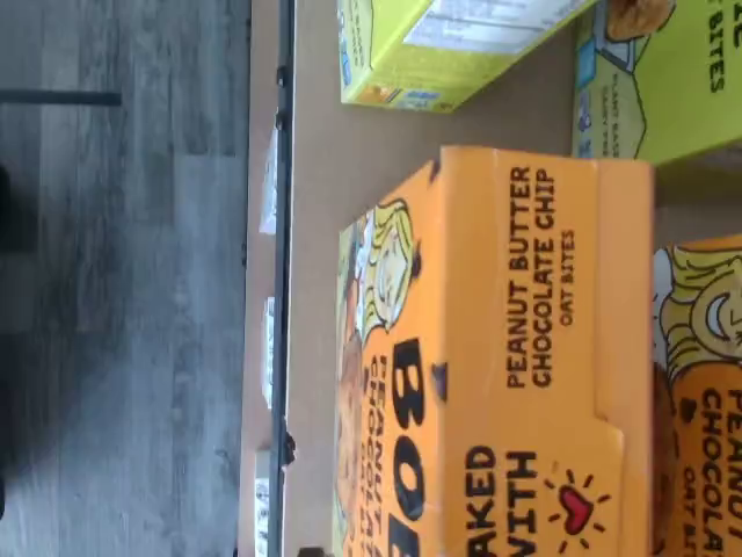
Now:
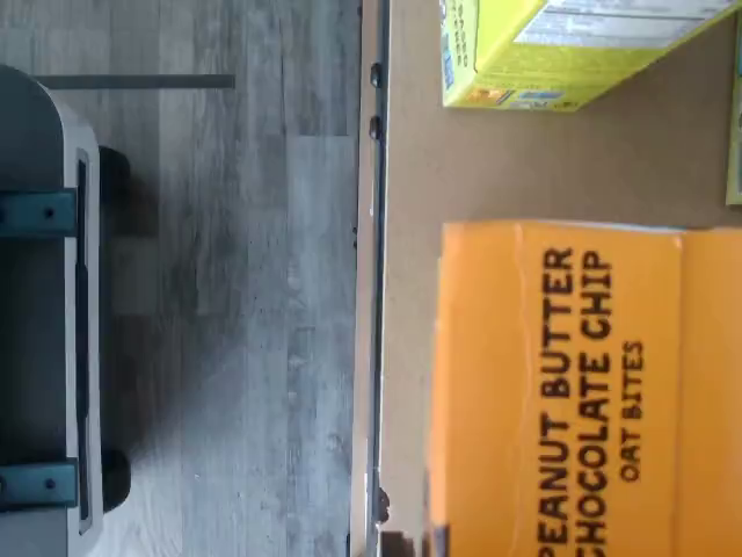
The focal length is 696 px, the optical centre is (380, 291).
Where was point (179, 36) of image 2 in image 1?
[63, 53]
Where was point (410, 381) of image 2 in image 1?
[316, 335]
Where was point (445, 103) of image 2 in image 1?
[343, 100]
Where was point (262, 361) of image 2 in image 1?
[147, 378]
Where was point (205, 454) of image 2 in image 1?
[85, 476]
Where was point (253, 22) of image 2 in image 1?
[140, 43]
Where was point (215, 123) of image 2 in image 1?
[99, 140]
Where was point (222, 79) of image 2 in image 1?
[107, 97]
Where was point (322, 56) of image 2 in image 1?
[211, 79]
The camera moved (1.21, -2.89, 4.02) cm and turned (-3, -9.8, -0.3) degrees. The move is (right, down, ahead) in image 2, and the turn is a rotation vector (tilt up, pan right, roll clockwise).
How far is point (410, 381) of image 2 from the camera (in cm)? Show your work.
Match in image 1: (316, 335)
Lens distortion: small
Without the rotation = (316, 335) rotated by (3, 9.8, 0.3) degrees = (435, 298)
Parallax in y = 298 - 381 = -83 px
Pixels from centre = 298 - 291 = 7 px
Depth = (focal length × move down - pixels from centre × move ahead) / parallax = (696 × (-2.89) - 7 × 4.02) / (-83) = (-2011.44 - 28.14) / (-83) = -2039.58 / (-83) = 24.6 cm
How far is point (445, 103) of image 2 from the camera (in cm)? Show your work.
Match in image 1: (343, 100)
Lens distortion: small
Without the rotation = (343, 100) rotated by (3, 9.8, 0.3) degrees = (464, 59)
Parallax in y = 59 - 103 = -44 px
Pixels from centre = 59 - 291 = -232 px
Depth = (focal length × move down - pixels from centre × move ahead) / parallax = (696 × (-2.89) - (-232) × 4.02) / (-44) = (-2011.44 - (-932.64)) / (-44) = -1078.8 / (-44) = 24.5 cm
